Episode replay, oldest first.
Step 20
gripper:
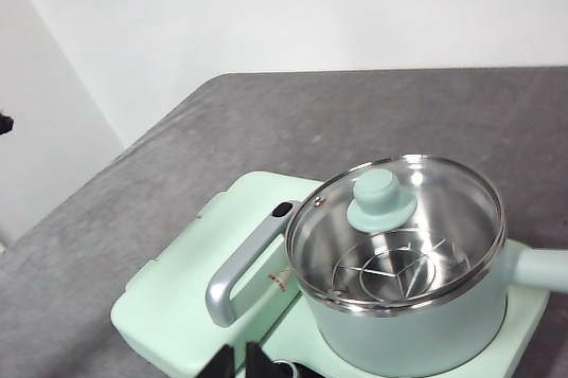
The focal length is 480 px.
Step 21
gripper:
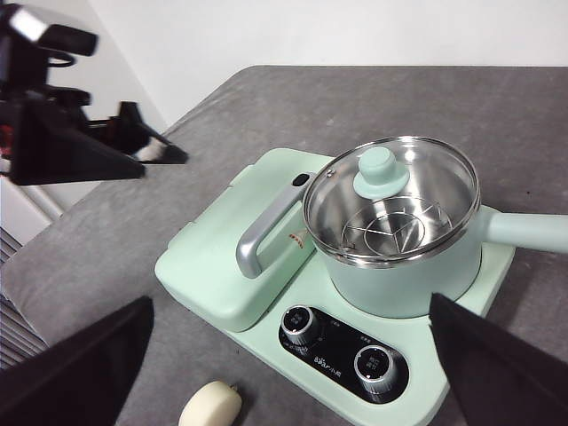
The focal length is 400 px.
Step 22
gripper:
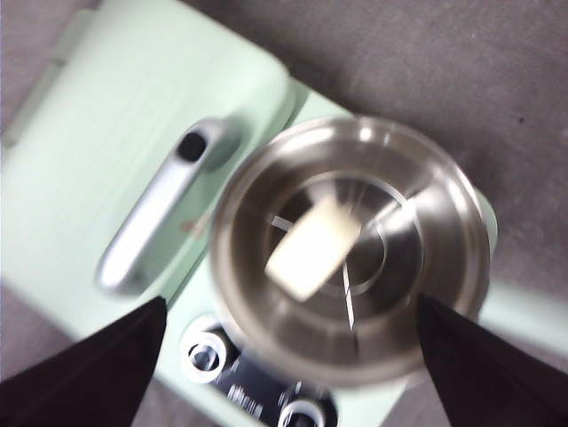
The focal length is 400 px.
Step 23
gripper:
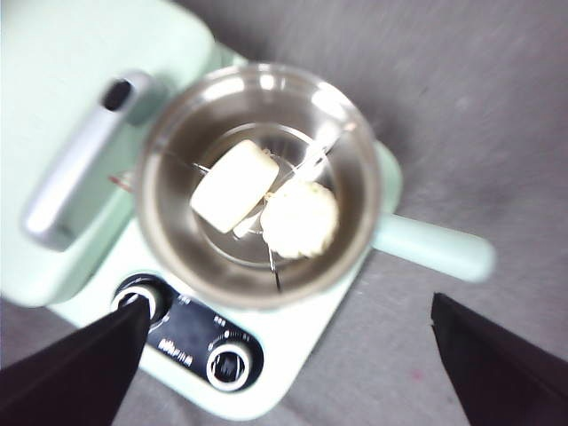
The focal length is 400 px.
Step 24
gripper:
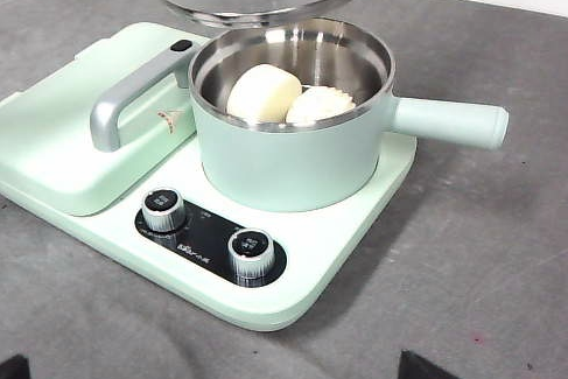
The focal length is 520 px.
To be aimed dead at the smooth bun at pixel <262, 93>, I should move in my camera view up.
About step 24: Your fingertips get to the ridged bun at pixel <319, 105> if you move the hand 79 millimetres to the right, 26 millimetres up and 304 millimetres forward.
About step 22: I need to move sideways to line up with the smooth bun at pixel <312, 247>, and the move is 12 millimetres to the right.
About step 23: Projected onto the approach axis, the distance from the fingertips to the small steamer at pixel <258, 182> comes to 145 millimetres.
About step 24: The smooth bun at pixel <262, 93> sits 414 millimetres from the camera.
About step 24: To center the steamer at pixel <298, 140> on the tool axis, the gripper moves 58 millimetres to the right and 7 millimetres up.
